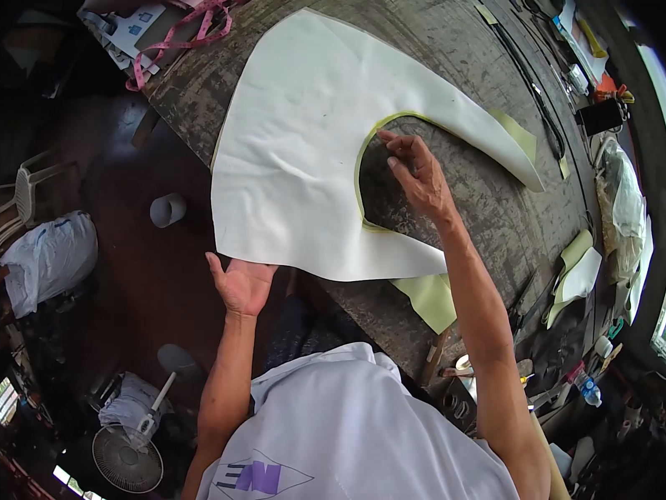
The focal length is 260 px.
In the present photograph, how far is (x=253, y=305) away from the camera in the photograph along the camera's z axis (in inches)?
16.15

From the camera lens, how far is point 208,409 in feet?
1.017

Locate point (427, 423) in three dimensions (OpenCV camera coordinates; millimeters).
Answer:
(124, 217, 254)

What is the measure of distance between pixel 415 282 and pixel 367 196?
0.566 ft

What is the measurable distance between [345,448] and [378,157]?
405mm

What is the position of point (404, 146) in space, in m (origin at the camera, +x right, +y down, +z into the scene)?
(0.100, -0.146, 0.328)

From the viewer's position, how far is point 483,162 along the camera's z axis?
15.44 inches

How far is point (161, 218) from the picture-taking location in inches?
39.97

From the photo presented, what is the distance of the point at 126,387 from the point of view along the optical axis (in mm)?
1349

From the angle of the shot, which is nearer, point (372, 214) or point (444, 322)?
point (372, 214)

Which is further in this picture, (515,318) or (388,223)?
(515,318)

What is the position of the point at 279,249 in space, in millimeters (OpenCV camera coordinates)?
(-88, 0, 416)

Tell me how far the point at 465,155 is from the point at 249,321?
1.565 ft

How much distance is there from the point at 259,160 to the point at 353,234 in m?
0.191

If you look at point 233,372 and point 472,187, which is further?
point 472,187

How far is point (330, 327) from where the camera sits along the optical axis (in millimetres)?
622

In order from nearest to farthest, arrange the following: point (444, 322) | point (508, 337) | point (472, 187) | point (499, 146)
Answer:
point (508, 337) → point (499, 146) → point (472, 187) → point (444, 322)

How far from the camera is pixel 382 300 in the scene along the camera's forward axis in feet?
1.580

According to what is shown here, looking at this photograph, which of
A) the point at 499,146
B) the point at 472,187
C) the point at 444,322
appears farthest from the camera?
the point at 444,322

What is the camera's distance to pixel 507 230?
438 mm

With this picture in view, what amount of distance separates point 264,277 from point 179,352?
1902 millimetres

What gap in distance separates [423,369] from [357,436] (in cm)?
36.9

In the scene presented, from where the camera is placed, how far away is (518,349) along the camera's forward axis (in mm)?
556
